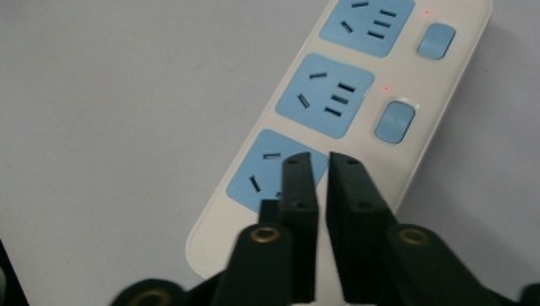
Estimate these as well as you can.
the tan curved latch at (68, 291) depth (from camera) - no tan curved latch in view
farther from lens, point (226, 134) or point (405, 0) - point (226, 134)
proximity winner point (131, 188) vs point (356, 48) - point (356, 48)
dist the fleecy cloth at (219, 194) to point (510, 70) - not in frame
